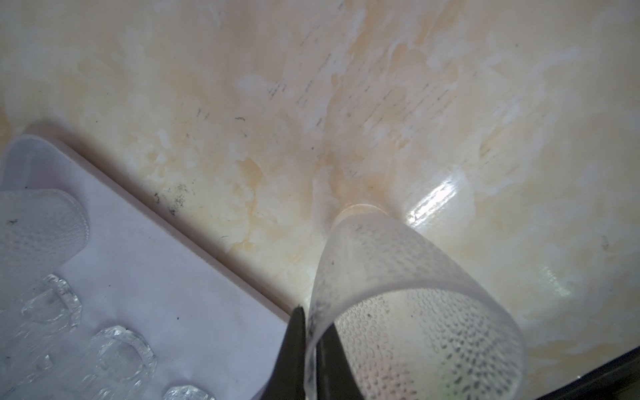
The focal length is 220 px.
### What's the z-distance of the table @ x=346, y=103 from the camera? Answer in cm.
Approx. 13.5 centimetres.

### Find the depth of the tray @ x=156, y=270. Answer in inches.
Approx. 7.3 inches.

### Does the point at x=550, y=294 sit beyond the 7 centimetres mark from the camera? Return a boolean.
True

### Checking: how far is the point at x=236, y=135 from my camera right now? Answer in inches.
Approx. 5.9 inches.

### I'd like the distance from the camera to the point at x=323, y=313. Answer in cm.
Approx. 7.7 centimetres.

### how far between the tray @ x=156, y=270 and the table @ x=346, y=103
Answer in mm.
Approx. 192 millimetres.

